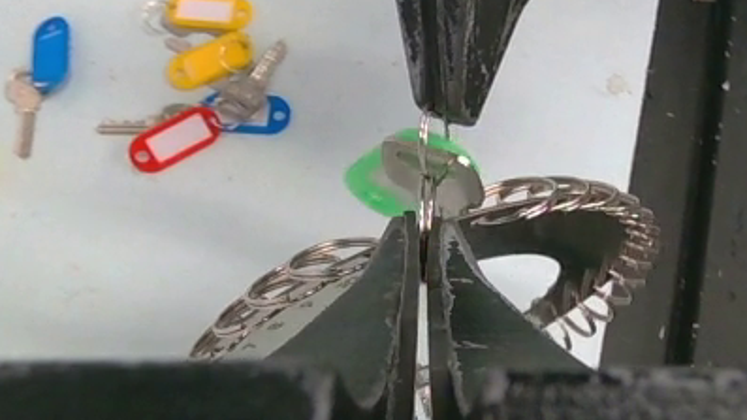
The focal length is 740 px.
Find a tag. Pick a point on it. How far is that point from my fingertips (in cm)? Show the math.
Where the fingertips would meet: at (422, 234), depth ≈ 14.9 cm
Tag: at (192, 130), depth ≈ 37.9 cm
Ahead = object depth − fingertip depth = 37.9 − 14.9 = 23.0 cm
Right of the fingertips ≈ -12.1 cm
Down from the fingertips ≈ -2.6 cm
Distance = √(ahead² + right² + down²) = √(23.0² + (-12.1)² + (-2.6)²) = 26.1 cm
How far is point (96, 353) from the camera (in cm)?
34.6
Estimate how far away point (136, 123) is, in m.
0.39
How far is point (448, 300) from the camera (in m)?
0.10
